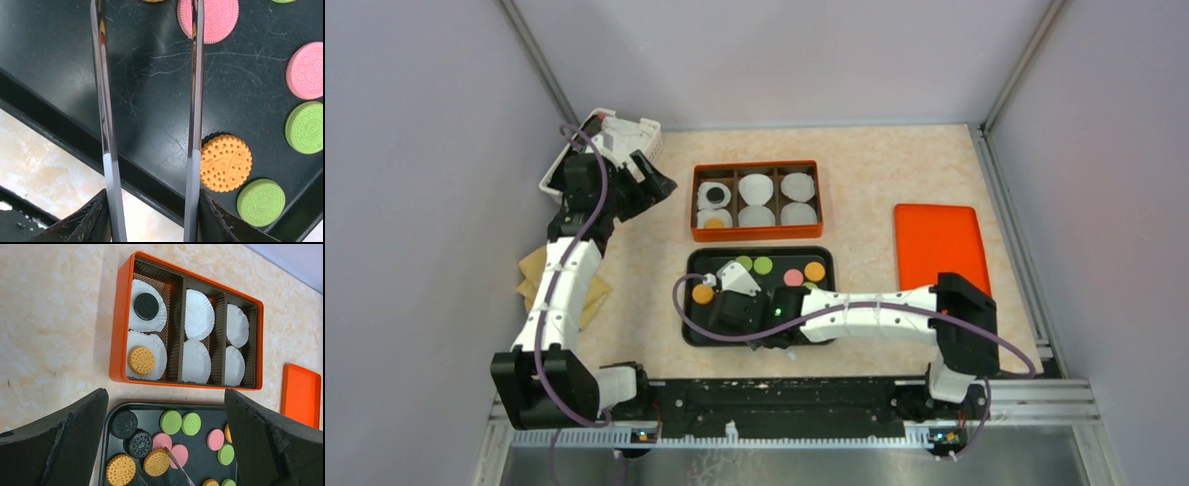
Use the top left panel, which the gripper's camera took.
1. Would the gripper still be short of the pink cookie near (x=215, y=16) after advancing 90 millimetres in the direction it points?
Yes.
2. how far left-right is the pink cookie near (x=215, y=16) relative to the hand
Measure in millimetres. A rough figure will do. Spell it out.
Right by forty-two millimetres.
